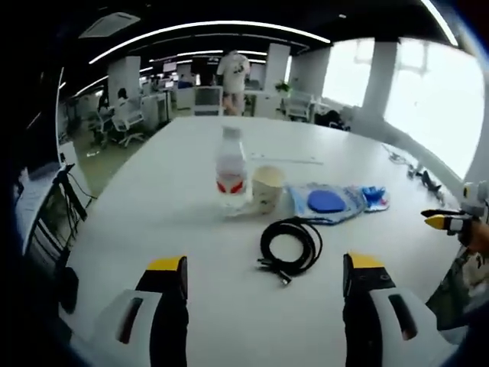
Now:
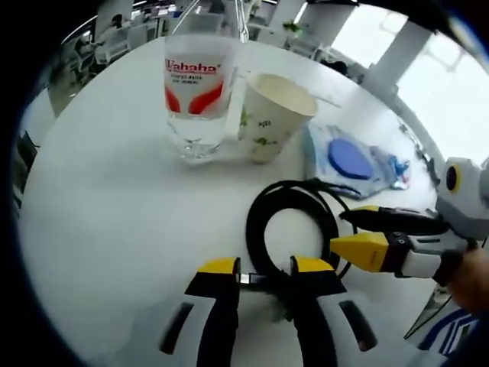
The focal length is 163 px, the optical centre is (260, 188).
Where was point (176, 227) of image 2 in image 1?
[226, 245]
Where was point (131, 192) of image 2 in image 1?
[198, 231]
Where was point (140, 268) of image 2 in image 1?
[206, 265]
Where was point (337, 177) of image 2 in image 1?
[312, 214]
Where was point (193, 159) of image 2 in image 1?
[230, 215]
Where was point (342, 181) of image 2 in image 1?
[315, 216]
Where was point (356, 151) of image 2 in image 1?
[330, 195]
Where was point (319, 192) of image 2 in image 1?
[301, 224]
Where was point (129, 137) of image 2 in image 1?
[189, 203]
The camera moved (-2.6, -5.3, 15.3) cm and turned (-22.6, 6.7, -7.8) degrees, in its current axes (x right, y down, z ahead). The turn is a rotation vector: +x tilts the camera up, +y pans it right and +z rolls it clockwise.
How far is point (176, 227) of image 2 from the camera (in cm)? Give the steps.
In image 1: (226, 245)
Lens distortion: too large to triangulate
Depth ~ 12.3 cm
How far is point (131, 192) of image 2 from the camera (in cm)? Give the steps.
In image 1: (198, 231)
Lens distortion: too large to triangulate
Depth ~ 12.2 cm
